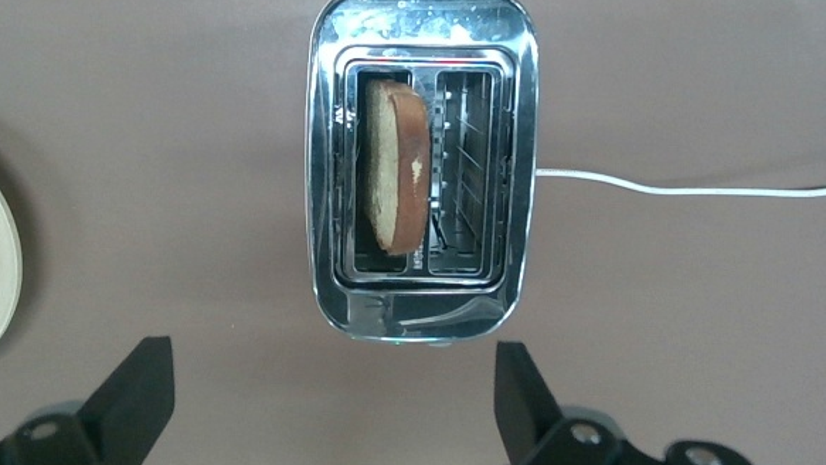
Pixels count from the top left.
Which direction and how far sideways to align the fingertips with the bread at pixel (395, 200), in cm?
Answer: right: 2.4
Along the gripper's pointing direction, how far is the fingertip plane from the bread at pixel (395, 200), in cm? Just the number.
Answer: 16.2
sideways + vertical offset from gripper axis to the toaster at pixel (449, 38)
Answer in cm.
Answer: right: 6.0 and up: 11.1
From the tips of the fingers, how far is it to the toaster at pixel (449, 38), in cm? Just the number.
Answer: 23.7
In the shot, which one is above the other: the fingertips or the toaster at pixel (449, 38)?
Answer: the toaster at pixel (449, 38)
